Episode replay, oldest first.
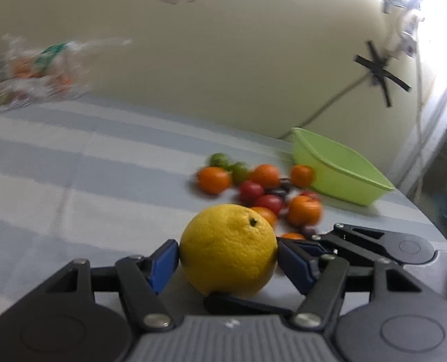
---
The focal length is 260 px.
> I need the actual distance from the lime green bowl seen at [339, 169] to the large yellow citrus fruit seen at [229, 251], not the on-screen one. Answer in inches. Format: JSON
{"answer_in": 10.6}
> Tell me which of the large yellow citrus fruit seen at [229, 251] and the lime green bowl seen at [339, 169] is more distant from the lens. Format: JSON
{"answer": "lime green bowl"}
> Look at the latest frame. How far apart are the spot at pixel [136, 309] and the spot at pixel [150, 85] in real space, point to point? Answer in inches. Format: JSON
{"answer_in": 18.2}
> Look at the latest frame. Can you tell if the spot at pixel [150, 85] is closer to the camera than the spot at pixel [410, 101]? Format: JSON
{"answer": true}
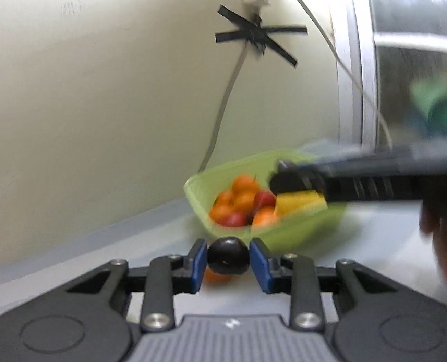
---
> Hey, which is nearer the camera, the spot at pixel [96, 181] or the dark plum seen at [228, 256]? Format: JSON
{"answer": "dark plum seen at [228, 256]"}
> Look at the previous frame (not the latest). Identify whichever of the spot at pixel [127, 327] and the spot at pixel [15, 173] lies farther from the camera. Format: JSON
{"answer": "spot at pixel [15, 173]"}
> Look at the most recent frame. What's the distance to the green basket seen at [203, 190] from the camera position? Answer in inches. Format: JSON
{"answer_in": 14.1}
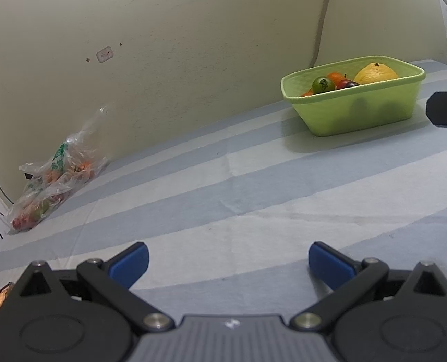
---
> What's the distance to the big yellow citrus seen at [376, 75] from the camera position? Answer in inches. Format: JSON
{"answer_in": 8.8}
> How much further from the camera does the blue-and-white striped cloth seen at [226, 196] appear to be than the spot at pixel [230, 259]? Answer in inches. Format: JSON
{"answer_in": 2.6}
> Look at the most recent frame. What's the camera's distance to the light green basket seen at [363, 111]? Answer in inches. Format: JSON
{"answer_in": 9.2}
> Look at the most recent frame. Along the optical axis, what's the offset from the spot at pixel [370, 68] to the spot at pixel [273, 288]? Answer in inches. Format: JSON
{"answer_in": -3.3}
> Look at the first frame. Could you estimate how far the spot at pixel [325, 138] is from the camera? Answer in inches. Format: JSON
{"answer_in": 19.4}
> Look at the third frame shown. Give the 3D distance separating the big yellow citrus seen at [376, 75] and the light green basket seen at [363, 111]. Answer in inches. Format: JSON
{"answer_in": 1.9}
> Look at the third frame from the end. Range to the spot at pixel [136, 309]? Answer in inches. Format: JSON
{"answer_in": 2.5}
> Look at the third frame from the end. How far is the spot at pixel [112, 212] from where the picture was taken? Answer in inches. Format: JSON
{"answer_in": 8.2}
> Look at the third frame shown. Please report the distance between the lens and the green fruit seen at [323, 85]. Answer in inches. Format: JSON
{"answer_in": 10.4}
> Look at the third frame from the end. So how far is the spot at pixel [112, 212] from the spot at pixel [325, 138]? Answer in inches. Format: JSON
{"answer_in": 17.1}
